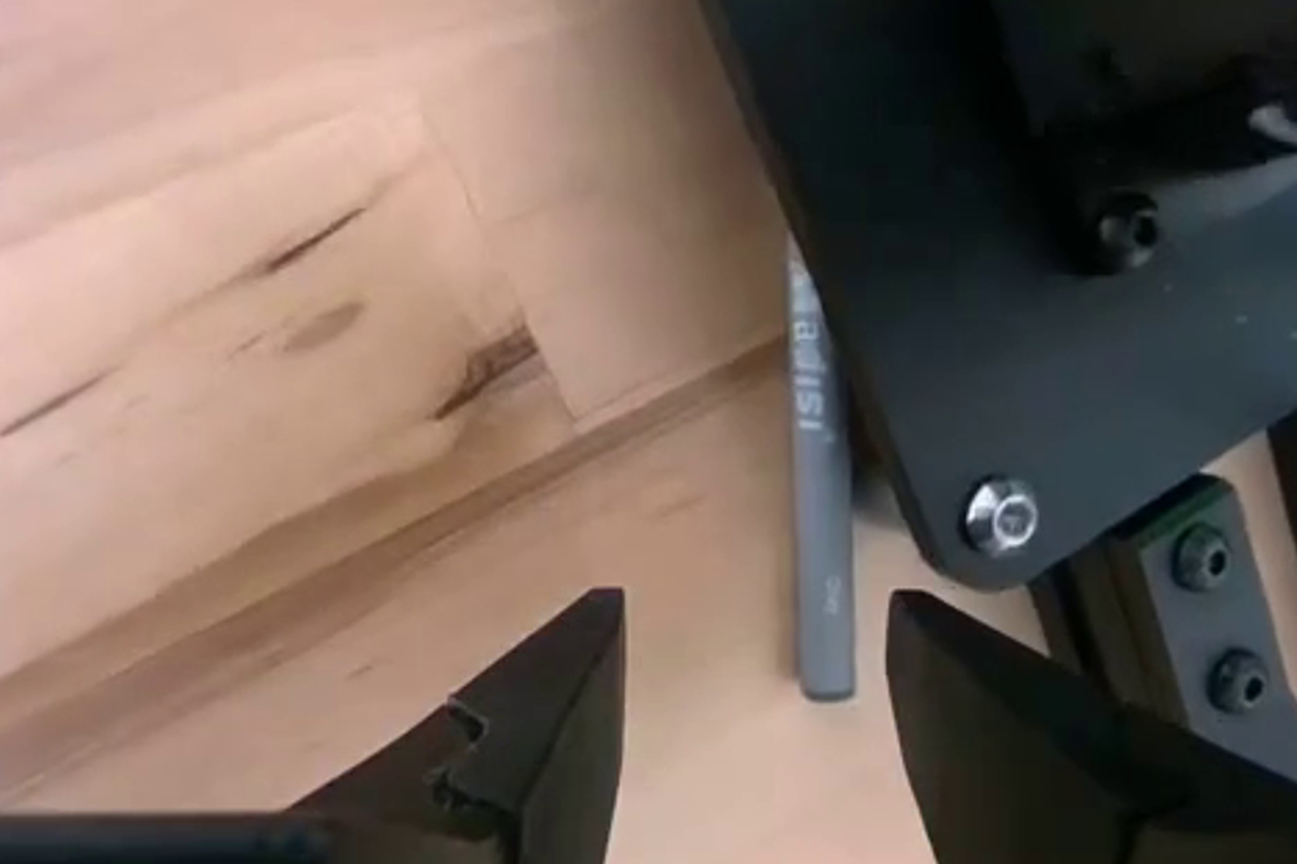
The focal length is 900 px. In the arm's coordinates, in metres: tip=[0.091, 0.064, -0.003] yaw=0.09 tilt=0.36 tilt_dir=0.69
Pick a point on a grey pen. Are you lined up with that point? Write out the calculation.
Grey pen: at (815, 520)
Spot straight below the gripper: (731, 593)
Offset right in the picture ≈ 0.010 m
Offset up in the picture ≈ 0.010 m
Picture right, in the arm's axes = (cos(yaw), sin(yaw)) = (cos(0.09), sin(0.09)) = (0.996, 0.090)
Picture up, in the arm's axes = (-sin(yaw), cos(yaw)) = (-0.090, 0.996)
Move = offset right · picture right + offset up · picture up = 0.010 · (0.996, 0.090) + 0.010 · (-0.090, 0.996) = (0.009, 0.011) m
Target = tip + move = (0.091, 0.064) + (0.009, 0.011) = (0.100, 0.075) m
Length of the move = √(0.009² + 0.011²) = 0.014 m
Lined up (within 0.02 m)? 0.014 < 0.02, so yes
